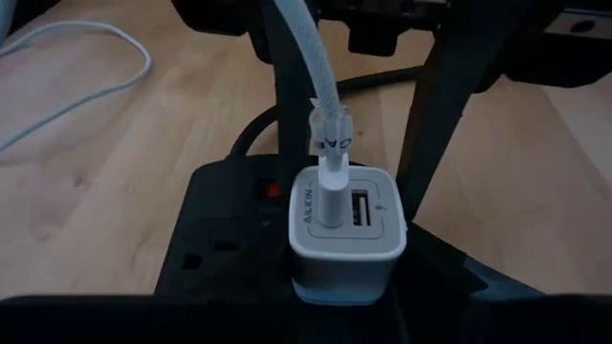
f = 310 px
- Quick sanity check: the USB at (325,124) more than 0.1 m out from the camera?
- no
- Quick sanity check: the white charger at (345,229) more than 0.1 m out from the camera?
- no
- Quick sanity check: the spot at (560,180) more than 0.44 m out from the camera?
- no
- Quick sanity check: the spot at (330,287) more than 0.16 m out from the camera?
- no
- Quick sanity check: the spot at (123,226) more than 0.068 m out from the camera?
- yes
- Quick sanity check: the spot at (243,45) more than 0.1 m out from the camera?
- yes
